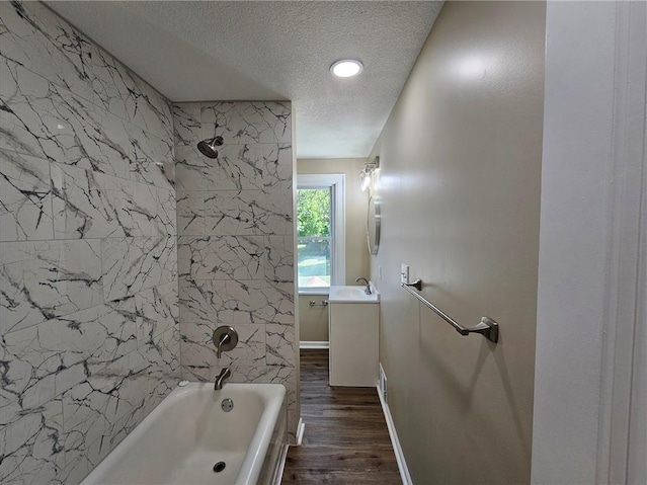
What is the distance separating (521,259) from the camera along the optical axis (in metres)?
0.62

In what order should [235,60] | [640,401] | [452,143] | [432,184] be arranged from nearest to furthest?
[640,401] < [452,143] < [432,184] < [235,60]

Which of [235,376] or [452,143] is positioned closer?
[452,143]

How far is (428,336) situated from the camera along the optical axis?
1207 mm

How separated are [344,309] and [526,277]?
2021 mm

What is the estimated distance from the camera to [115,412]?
1.28 metres

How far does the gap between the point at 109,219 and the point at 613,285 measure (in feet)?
5.46

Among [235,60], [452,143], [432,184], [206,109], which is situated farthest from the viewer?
[206,109]

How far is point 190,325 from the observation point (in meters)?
1.82

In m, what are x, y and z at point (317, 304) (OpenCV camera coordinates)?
(-0.07, 0.78, 3.41)

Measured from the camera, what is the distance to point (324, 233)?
3486 mm

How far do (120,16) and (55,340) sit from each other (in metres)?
1.29

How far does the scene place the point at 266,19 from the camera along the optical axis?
1.09m

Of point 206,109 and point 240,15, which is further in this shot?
point 206,109

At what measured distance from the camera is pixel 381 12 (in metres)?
1.07

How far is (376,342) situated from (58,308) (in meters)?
2.25

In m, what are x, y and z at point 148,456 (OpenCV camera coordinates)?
(-0.90, 1.10, 1.38)

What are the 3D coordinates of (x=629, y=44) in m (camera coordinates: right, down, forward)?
(0.36, -0.23, 0.32)

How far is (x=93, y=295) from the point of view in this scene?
1.18m

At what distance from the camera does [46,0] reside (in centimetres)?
98

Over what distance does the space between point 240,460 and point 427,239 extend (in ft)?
5.55

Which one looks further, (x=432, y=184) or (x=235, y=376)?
(x=235, y=376)

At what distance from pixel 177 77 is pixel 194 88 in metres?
0.12
